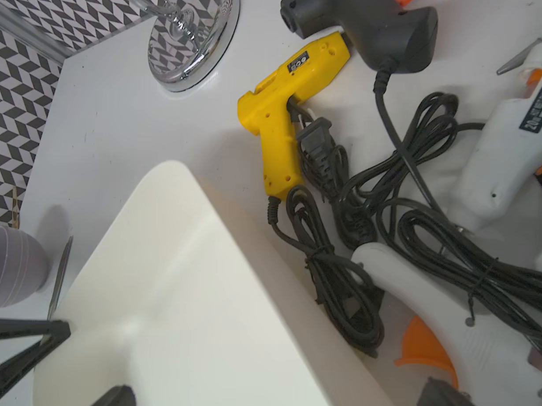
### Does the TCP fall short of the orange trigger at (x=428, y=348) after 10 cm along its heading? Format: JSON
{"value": false}

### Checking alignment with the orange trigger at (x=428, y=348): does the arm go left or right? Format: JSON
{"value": "right"}

